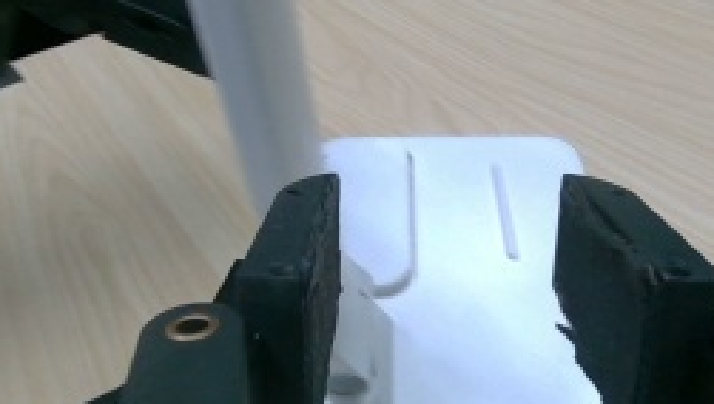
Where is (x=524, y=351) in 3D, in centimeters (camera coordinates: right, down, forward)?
(5.6, 5.0, 20.4)

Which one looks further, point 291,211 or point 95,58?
point 95,58

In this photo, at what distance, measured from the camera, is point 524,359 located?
20.2 cm

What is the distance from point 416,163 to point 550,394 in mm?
118

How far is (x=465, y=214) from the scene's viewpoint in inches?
9.72

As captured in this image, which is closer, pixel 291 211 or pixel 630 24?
pixel 291 211

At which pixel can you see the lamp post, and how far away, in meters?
[234,12], 0.101 meters

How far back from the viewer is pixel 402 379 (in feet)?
0.675

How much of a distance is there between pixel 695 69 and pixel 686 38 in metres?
0.039

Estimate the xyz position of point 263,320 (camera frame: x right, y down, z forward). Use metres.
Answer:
(-0.011, 0.014, 0.072)

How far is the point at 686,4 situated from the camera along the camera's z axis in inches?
15.70

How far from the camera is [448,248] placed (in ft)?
0.771

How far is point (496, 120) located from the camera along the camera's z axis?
32.0 cm

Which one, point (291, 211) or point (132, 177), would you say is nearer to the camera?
point (291, 211)

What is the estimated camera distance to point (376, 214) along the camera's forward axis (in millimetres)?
248

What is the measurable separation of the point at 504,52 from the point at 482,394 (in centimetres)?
23.9

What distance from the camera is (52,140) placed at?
13.71 inches

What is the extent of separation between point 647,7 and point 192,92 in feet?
0.989
